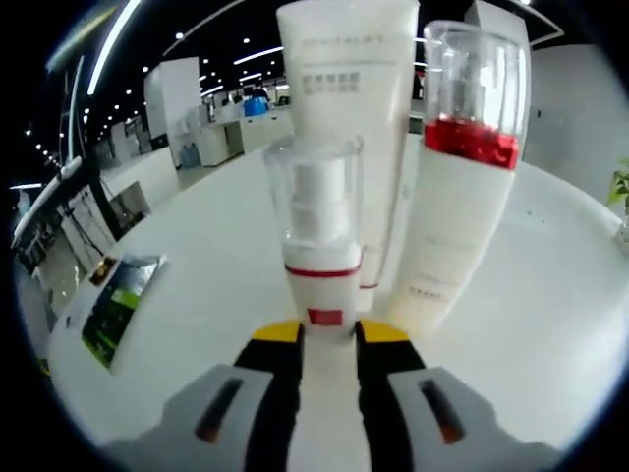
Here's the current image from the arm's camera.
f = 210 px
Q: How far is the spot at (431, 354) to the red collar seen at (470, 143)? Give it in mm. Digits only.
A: 126
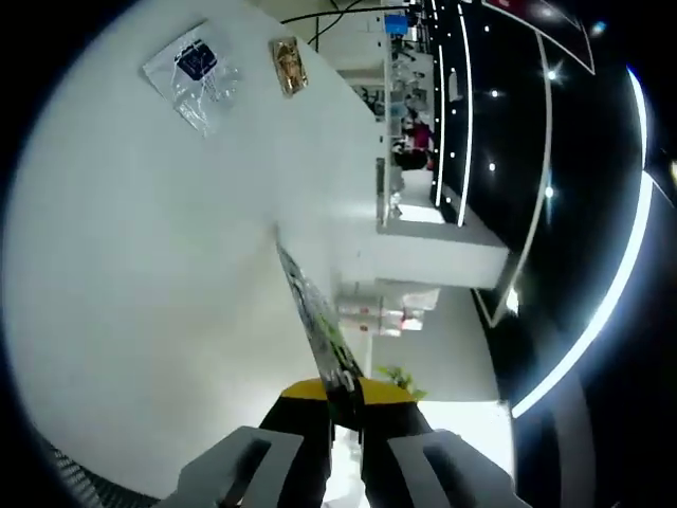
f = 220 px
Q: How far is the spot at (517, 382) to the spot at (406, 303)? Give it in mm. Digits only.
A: 3106
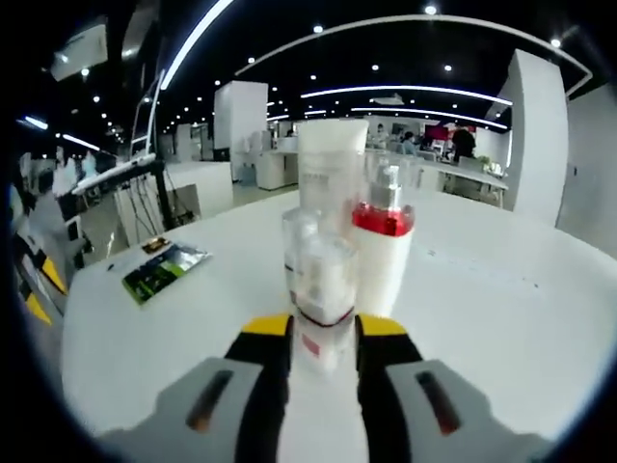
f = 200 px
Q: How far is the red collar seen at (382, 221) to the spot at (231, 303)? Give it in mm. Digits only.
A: 192
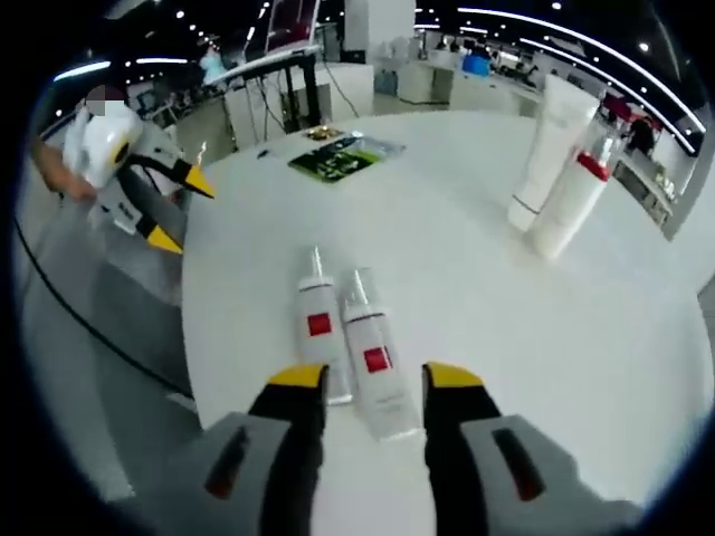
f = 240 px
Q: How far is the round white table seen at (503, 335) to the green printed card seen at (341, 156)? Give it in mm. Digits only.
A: 315
